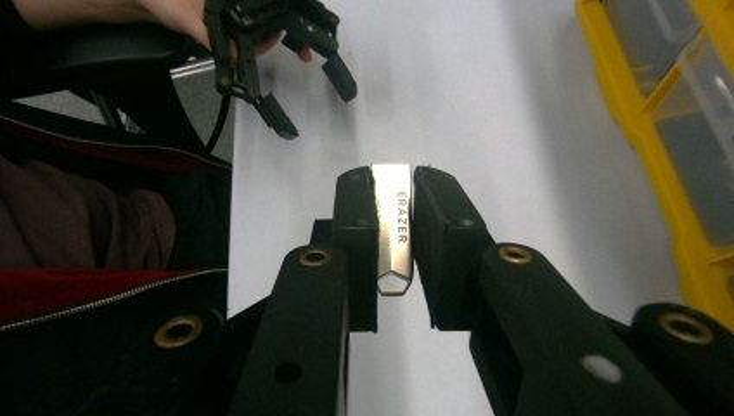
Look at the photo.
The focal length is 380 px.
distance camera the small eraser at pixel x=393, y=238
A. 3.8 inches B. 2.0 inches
A
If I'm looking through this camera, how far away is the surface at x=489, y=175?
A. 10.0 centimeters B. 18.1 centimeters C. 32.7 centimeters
C
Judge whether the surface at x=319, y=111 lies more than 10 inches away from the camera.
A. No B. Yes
B
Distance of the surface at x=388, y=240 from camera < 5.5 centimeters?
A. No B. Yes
A
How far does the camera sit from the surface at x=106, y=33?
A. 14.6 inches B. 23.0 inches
A
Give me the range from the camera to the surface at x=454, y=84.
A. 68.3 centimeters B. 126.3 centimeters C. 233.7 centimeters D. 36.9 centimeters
D
